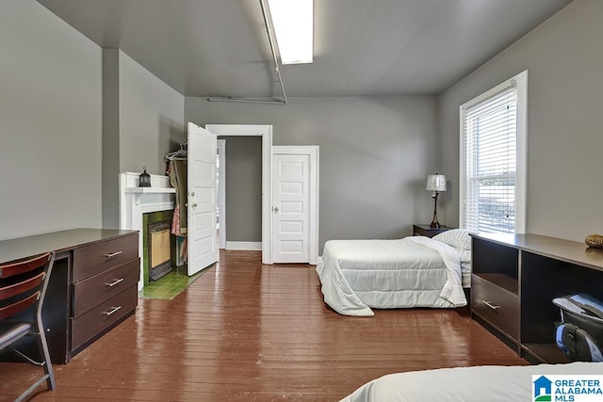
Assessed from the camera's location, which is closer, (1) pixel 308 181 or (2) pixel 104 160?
(2) pixel 104 160

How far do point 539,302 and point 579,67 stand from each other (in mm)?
1883

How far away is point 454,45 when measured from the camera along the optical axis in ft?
9.79

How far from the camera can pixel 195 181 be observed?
3980 millimetres

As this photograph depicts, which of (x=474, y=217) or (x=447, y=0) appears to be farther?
(x=474, y=217)

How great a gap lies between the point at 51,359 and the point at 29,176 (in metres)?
1.43

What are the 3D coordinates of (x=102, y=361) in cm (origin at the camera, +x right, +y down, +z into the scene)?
(-142, 114, 200)

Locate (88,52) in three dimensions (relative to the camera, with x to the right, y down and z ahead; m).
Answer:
(-2.19, -1.53, 2.88)

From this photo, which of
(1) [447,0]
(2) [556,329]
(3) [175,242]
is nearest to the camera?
(2) [556,329]

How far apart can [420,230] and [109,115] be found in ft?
14.0

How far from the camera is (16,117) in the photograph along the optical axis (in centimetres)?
219

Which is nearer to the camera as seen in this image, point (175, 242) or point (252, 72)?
point (252, 72)

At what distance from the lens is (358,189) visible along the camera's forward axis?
465 cm

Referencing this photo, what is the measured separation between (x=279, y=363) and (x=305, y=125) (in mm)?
3606

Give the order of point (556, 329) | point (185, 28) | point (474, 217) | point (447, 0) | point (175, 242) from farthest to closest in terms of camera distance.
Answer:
point (175, 242) > point (474, 217) > point (185, 28) > point (447, 0) > point (556, 329)

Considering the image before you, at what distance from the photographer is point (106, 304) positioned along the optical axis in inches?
91.7

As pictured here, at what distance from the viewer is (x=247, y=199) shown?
5727 mm

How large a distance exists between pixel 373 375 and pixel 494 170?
2710 millimetres

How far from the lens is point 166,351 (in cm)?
213

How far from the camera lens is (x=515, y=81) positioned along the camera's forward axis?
2848mm

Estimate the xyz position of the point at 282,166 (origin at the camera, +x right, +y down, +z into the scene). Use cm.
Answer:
(-32, -58, 466)

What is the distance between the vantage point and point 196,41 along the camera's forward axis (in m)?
2.93

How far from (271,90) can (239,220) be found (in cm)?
267
